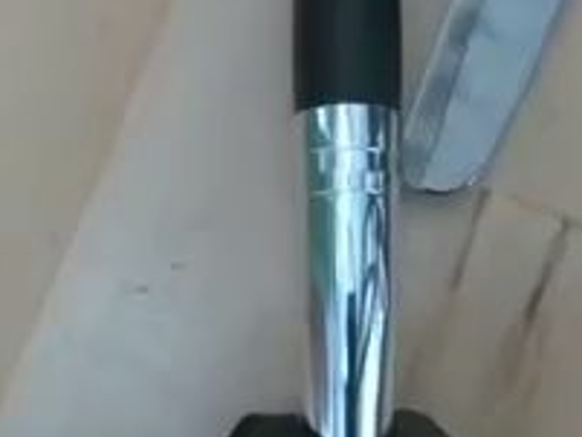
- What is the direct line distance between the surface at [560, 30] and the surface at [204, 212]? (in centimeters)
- Looks like 4 cm.
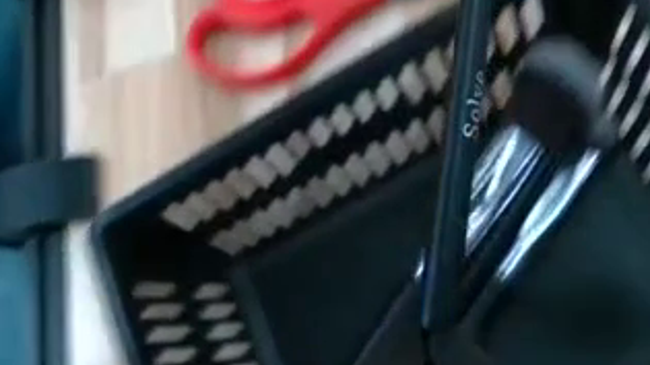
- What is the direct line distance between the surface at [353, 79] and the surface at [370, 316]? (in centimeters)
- Looks like 8 cm.
